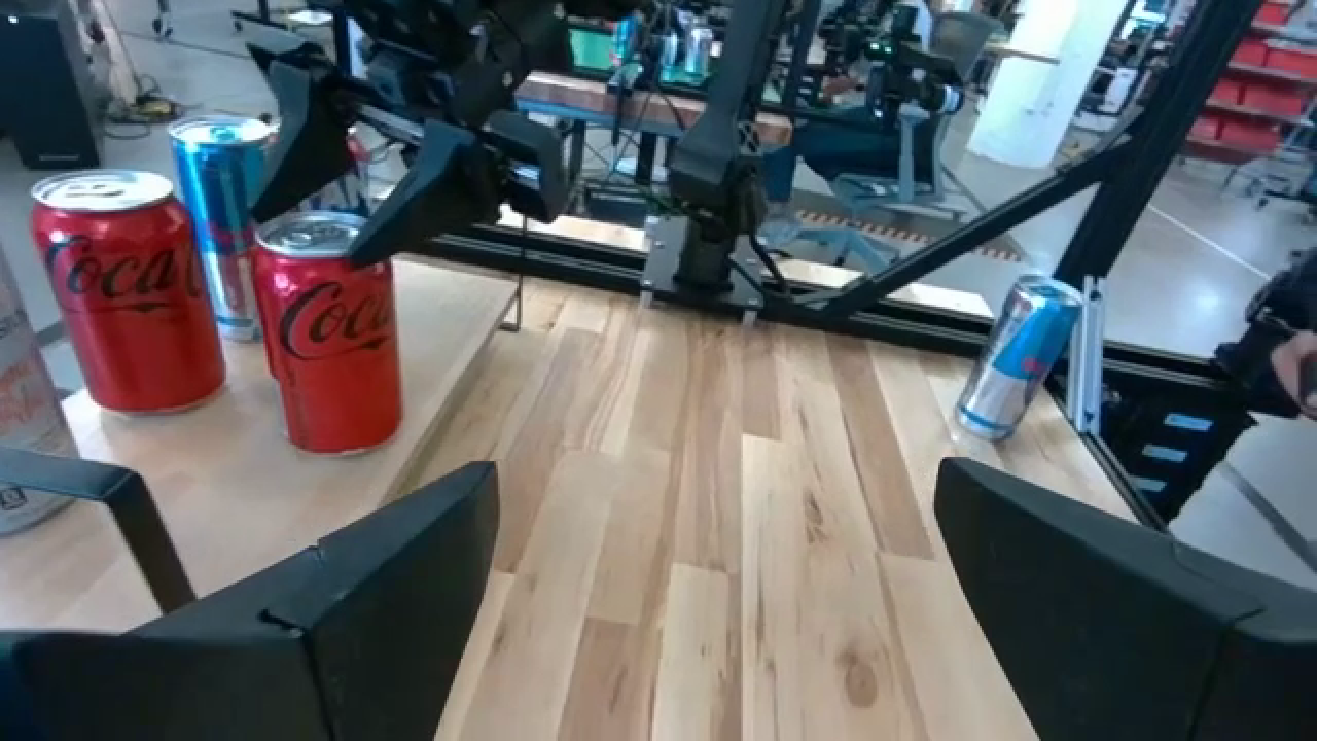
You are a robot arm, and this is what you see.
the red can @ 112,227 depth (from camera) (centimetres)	31.3
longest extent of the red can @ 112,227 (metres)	0.126
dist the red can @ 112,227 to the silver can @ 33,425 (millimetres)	96
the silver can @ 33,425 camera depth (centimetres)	28.7
